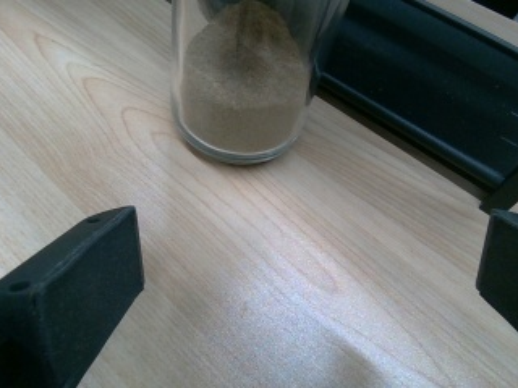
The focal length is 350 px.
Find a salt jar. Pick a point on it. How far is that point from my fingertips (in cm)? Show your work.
Where the fingertips would meet: pixel (305, 221), depth ≈ 11.2 cm
Salt jar: pixel (251, 44), depth ≈ 11.4 cm
Forward = object depth − fingertip depth = 11.4 − 11.2 = 0.2 cm
Right of the fingertips ≈ -1.7 cm
Down from the fingertips ≈ -5.7 cm
Total distance = √(forward² + right² + down²) = √(0.2² + (-1.7)² + (-5.7)²) = 6.0 cm
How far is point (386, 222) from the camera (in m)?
0.15
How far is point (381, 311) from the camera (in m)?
0.13
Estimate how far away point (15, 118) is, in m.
0.14
